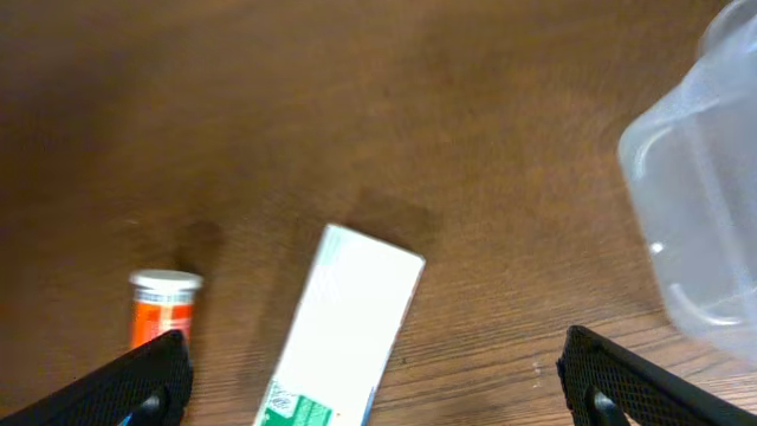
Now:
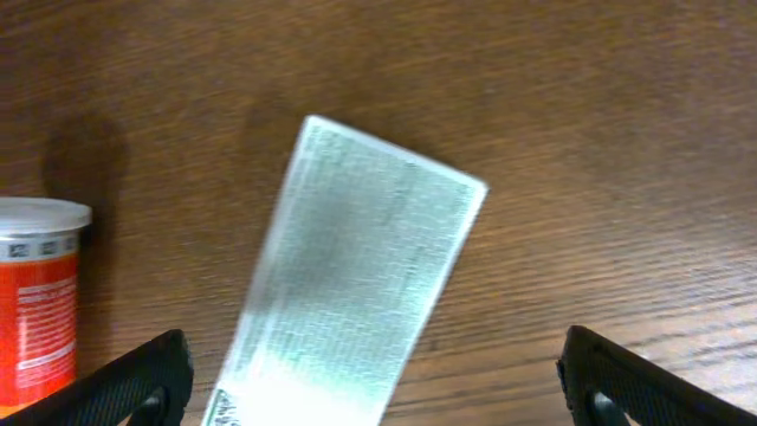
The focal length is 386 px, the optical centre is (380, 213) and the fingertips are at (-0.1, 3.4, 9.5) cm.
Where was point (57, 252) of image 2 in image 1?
[180, 301]
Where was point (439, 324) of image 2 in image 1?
[406, 347]
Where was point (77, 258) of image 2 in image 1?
[192, 307]
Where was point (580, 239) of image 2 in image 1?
[487, 291]
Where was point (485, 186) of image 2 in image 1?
[428, 260]
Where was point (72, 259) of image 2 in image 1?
[189, 307]
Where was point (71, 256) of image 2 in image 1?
[188, 305]
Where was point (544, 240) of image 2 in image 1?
[466, 292]
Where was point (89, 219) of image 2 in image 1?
[200, 283]
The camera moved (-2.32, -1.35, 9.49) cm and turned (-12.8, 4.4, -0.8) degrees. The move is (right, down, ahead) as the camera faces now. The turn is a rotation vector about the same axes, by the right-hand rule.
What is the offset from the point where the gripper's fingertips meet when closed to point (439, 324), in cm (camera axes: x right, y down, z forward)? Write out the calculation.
Match in image 1: (406, 347)
Lens distortion: small
Without the rotation = (406, 347) rotated by (12.8, -4.4, 0.8) degrees = (374, 256)
Parallax in y = 256 - 324 = -68 px
Pixels from centre = 256 - 213 = 43 px
Depth = (focal length · move down - pixels from centre · move ahead) / parallax = (386 · (-1.35) - 43 · 9.49) / (-68) = (-521.1 - 408.07) / (-68) = -929.17 / (-68) = 13.7 cm
Right of the camera = (x - centre x) · depth / focal length = (439 - 380) · 13.7 / 386 = 2.1 cm
Down from the camera = (y - centre y) · depth / focal length = (324 - 213) · 13.7 / 386 = 3.9 cm
Offset = (right, down, depth) - fingertips = (2.1, 3.9, 13.7) - (-0.1, 3.4, 9.5) = (2.2, 0.5, 4.2) cm
Would closing now pinch that exact spot? no
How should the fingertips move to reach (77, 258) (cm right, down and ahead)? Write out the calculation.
Match in image 1: (192, 307)
Lens distortion: small
Without the rotation = (192, 307) rotated by (12.8, -4.4, 0.8) degrees = (159, 218)
Parallax in x = 159 - 77 = 82 px
Pixels from centre = 159 - 380 = -221 px
Depth = (focal length · move right - pixels from centre · move ahead) / parallax = (386 · (-2.32) - (-221) · 9.49) / 82 = (-895.52 - (-2097.29)) / 82 = 1201.77 / 82 = 14.7 cm
Right of the camera = (x - centre x) · depth / focal length = (77 - 380) · 14.7 / 386 = -11.5 cm
Down from the camera = (y - centre y) · depth / focal length = (258 - 213) · 14.7 / 386 = 1.7 cm
Offset = (right, down, depth) - fingertips = (-11.5, 1.7, 14.7) - (-0.1, 3.4, 9.5) = (-11.4, -1.7, 5.2) cm
Would closing now pinch that exact spot? no
